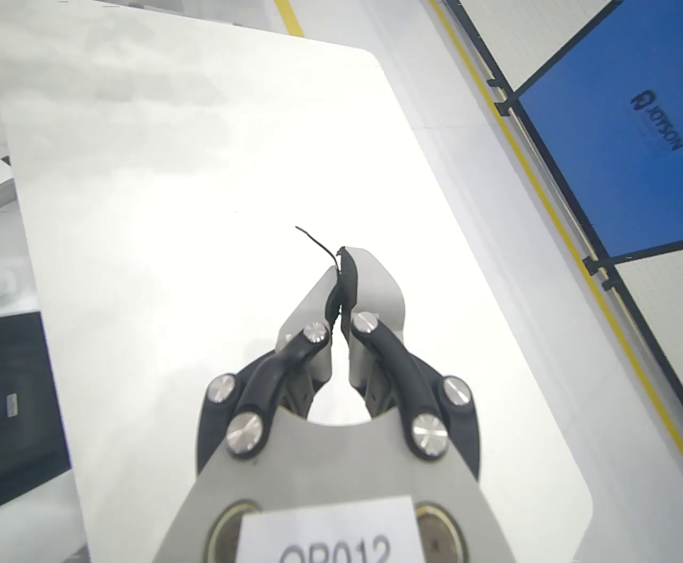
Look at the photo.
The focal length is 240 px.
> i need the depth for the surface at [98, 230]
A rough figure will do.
approximately 26 cm
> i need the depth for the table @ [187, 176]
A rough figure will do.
approximately 30 cm
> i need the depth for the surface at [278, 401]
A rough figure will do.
approximately 7 cm
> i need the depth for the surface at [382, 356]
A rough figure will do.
approximately 8 cm
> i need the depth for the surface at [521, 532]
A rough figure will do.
approximately 33 cm
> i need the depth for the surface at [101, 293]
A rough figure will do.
approximately 24 cm
